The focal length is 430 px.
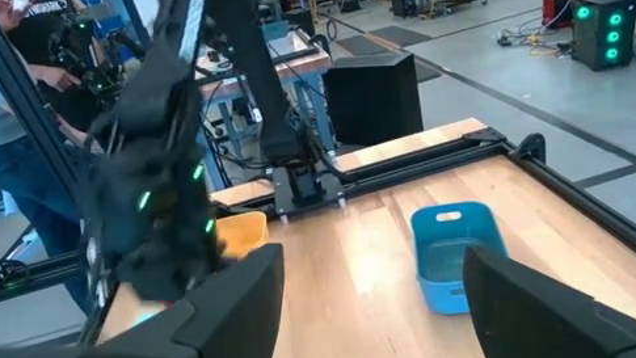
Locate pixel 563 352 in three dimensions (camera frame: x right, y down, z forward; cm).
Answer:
(4.0, 2.8, 6.6)

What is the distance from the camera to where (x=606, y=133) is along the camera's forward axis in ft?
7.797

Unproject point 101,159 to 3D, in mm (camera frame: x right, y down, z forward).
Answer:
(-180, -16, 358)

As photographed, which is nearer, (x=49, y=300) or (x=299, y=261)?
(x=299, y=261)

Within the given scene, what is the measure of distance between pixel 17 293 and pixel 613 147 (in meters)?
2.610

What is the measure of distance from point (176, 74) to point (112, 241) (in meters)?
0.166

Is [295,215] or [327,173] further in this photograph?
[327,173]

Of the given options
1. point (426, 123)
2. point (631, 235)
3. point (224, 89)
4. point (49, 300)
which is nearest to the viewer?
point (631, 235)

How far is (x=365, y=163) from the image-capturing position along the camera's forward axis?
85.5cm

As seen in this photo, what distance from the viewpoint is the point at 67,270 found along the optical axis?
762mm

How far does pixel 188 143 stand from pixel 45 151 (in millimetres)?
387

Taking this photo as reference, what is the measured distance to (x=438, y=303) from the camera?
0.469m

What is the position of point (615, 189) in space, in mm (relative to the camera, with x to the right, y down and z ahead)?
(1387, 48, 1913)

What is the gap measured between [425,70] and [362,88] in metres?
1.697

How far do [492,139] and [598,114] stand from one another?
2314 mm

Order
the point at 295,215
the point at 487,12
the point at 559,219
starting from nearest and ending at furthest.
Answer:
the point at 559,219 → the point at 295,215 → the point at 487,12

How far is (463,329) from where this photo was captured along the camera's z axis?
45.9 centimetres

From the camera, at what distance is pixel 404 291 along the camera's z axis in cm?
53.1

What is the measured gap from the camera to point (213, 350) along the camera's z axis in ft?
0.209

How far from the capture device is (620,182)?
6.370 ft

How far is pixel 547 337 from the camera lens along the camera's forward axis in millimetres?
70

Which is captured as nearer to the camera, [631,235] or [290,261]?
[631,235]

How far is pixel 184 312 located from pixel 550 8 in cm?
506.5
